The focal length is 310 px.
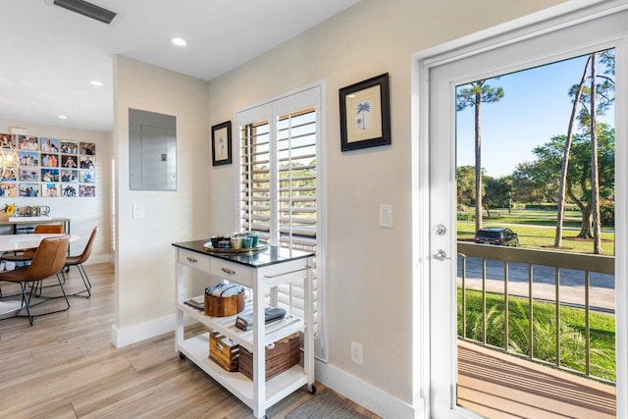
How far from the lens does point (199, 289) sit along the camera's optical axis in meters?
3.12

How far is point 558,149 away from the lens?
1.37 meters

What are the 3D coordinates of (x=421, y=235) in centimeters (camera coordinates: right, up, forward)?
(59, -14, 171)

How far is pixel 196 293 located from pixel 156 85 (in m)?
1.97

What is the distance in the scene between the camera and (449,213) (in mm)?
1678

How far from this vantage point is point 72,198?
5.46m

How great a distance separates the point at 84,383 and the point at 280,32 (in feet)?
8.94

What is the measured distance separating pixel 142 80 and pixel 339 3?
1829mm

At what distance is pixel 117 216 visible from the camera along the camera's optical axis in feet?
8.57

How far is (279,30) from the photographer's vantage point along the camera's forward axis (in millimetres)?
2189

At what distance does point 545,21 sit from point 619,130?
1.79ft

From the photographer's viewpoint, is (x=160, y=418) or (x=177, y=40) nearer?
(x=160, y=418)

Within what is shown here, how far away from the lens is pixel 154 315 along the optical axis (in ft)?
9.29

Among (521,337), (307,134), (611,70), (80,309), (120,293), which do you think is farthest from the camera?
(80,309)

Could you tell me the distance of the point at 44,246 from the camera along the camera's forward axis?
3125mm

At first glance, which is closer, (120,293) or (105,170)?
(120,293)

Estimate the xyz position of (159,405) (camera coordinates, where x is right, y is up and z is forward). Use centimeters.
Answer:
(-92, -117, 187)

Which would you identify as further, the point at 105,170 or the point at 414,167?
the point at 105,170

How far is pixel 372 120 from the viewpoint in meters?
1.80

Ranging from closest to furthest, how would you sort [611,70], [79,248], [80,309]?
1. [611,70]
2. [80,309]
3. [79,248]

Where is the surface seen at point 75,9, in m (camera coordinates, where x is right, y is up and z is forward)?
(-1.46, 1.22, 1.92)

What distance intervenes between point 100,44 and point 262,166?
1517 mm

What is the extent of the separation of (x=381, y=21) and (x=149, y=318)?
9.59ft
